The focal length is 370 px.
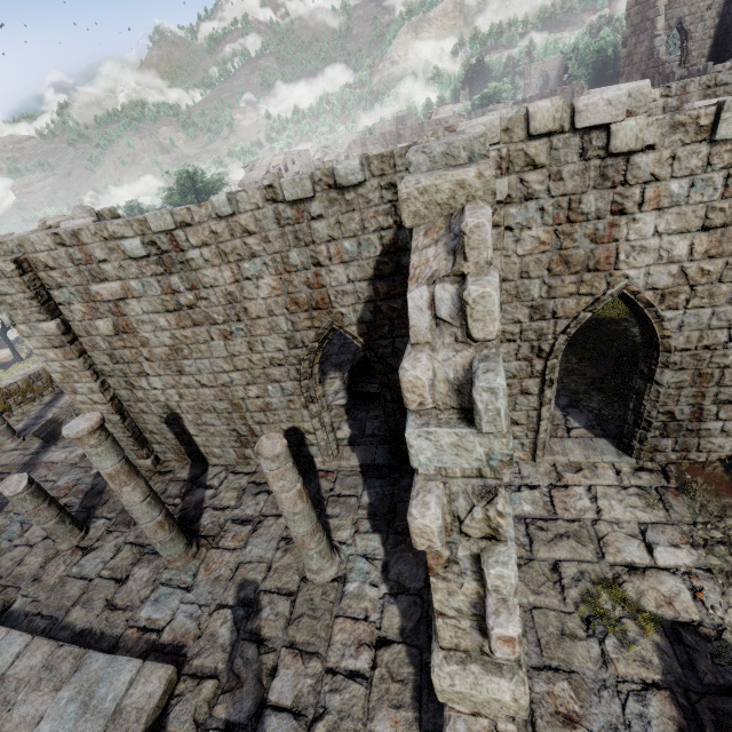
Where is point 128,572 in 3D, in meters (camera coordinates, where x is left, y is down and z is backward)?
(5.35, 4.66, -8.26)

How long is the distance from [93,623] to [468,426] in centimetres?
916

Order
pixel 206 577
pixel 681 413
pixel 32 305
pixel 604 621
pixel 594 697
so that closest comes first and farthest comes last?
pixel 594 697 < pixel 604 621 < pixel 681 413 < pixel 206 577 < pixel 32 305

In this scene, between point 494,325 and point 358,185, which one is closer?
point 494,325

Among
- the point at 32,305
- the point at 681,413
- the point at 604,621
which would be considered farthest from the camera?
the point at 32,305

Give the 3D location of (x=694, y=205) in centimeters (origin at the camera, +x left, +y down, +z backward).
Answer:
(-482, -235, -536)

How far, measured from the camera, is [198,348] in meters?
8.70

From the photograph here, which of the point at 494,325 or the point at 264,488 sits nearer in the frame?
the point at 494,325

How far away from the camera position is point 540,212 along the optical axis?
5785 mm

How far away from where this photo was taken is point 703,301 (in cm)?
601

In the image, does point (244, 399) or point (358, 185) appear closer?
point (358, 185)

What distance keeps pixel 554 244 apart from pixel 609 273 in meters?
1.05

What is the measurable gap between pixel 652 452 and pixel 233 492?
1001 centimetres

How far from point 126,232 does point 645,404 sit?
11.0m

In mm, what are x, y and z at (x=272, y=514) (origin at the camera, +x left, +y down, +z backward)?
(2274, 3614, -8930)

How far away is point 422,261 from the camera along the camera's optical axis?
2.90 m

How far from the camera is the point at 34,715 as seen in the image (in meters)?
5.91

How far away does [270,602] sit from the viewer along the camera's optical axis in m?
7.05

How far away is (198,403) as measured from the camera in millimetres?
9680

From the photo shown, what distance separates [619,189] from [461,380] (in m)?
4.94

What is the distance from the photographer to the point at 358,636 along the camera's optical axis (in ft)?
20.6

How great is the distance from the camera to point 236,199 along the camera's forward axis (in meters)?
6.71

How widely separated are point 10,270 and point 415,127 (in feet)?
164
